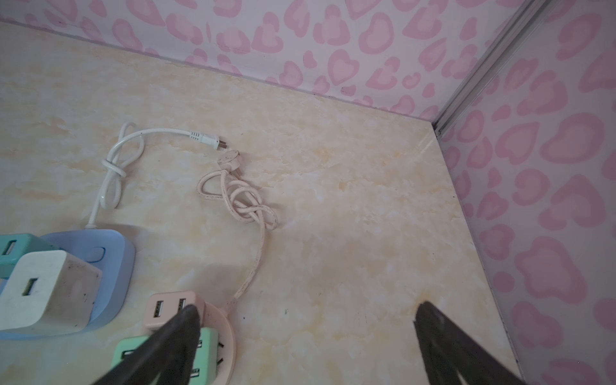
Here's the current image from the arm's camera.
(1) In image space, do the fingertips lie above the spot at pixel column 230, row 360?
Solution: Yep
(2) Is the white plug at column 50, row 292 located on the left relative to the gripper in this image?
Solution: Yep
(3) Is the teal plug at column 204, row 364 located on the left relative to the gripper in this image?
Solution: Yep
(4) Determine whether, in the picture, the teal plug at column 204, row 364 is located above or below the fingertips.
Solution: Below
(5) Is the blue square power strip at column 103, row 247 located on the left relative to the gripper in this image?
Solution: Yep
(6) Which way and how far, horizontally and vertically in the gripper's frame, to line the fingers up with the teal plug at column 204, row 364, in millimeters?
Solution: Left: 83 millimeters, down: 105 millimeters
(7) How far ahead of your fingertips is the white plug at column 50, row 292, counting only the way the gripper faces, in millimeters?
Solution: About 58 millimeters
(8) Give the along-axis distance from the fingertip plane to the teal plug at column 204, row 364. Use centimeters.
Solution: About 3.5 centimeters
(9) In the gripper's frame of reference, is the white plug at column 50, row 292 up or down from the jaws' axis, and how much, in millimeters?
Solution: Down: 56 millimeters
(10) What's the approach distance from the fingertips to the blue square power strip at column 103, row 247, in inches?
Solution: About 5.1 inches
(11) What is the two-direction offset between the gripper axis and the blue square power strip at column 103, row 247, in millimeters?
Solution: Left: 232 millimeters, down: 73 millimeters
